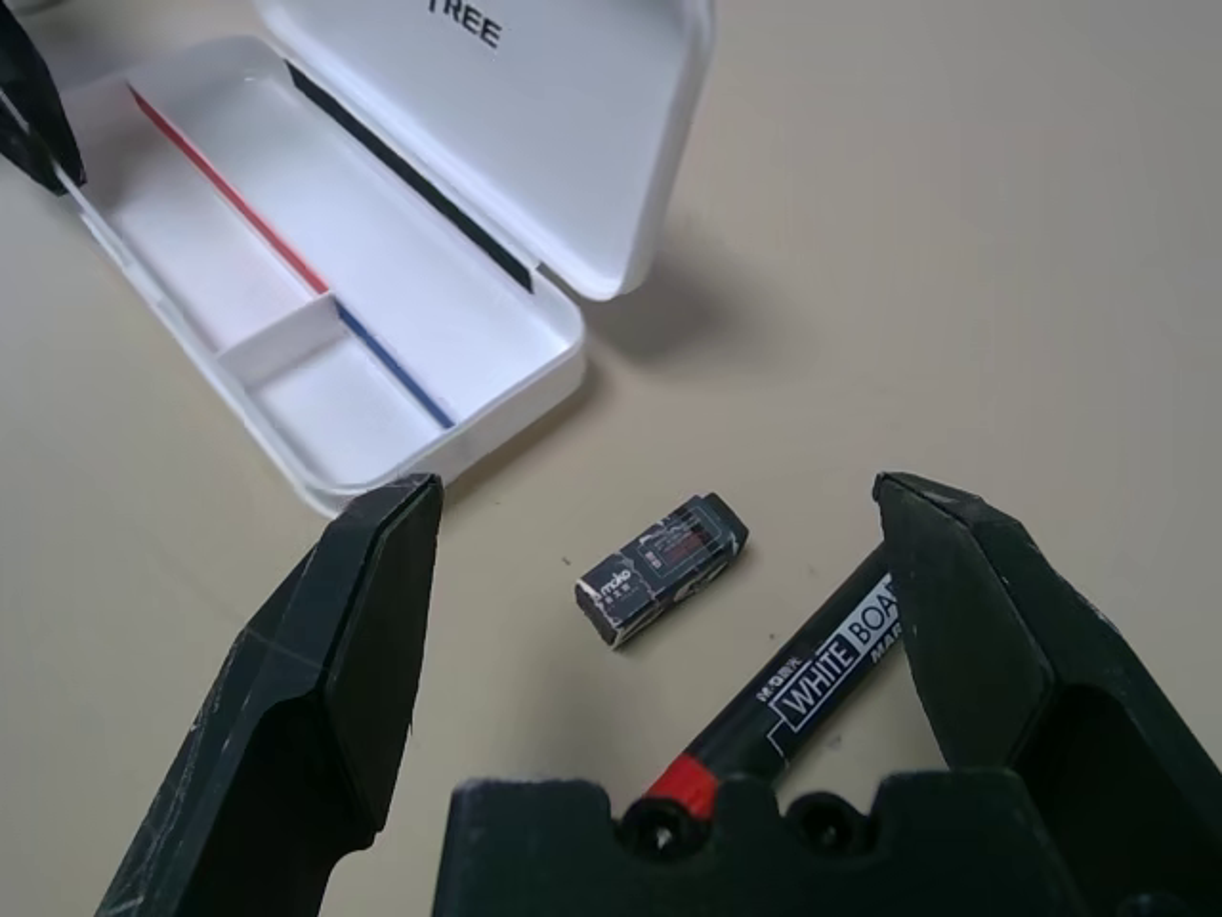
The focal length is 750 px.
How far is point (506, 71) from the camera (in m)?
0.185
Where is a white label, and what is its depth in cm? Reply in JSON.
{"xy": [810, 686], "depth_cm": 16.2}
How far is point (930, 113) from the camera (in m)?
0.281
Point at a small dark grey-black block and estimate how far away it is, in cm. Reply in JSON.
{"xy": [659, 566], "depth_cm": 17.6}
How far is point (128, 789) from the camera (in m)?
0.152
